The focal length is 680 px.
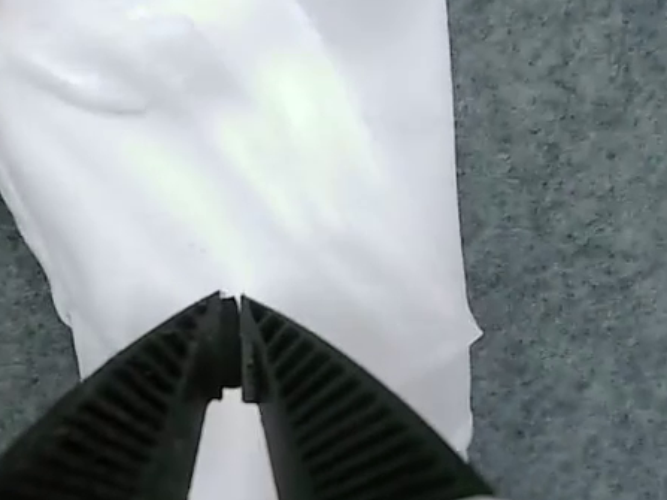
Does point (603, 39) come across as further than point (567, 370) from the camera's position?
No

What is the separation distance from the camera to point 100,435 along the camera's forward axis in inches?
3.65

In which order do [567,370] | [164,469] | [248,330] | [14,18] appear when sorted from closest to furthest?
[164,469]
[248,330]
[14,18]
[567,370]

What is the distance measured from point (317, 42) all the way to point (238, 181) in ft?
0.134

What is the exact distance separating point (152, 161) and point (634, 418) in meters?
0.185

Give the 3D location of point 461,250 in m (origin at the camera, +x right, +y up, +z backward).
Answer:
(0.037, 0.000, -0.202)

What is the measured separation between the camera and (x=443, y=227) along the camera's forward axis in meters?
0.197

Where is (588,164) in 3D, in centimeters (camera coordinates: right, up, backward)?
(7.3, 2.4, -20.0)

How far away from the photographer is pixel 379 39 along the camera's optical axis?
0.173 metres

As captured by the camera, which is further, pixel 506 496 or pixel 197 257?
pixel 506 496

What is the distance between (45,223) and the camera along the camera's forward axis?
0.167 m

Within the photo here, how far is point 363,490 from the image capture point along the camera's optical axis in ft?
0.291

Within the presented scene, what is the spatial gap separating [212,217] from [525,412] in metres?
0.128

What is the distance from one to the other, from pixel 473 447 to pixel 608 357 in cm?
5.3

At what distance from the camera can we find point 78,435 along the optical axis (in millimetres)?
93

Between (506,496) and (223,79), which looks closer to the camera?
(223,79)

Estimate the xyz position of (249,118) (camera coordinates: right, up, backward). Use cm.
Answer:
(-2.1, 3.4, -17.1)

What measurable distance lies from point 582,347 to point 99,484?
17.9cm

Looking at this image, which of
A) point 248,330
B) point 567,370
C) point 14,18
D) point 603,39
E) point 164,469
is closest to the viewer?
point 164,469

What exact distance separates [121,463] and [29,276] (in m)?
0.104

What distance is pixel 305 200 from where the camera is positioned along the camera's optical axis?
0.598 feet

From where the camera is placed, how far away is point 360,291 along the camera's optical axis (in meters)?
0.197

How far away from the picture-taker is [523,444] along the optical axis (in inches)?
9.42
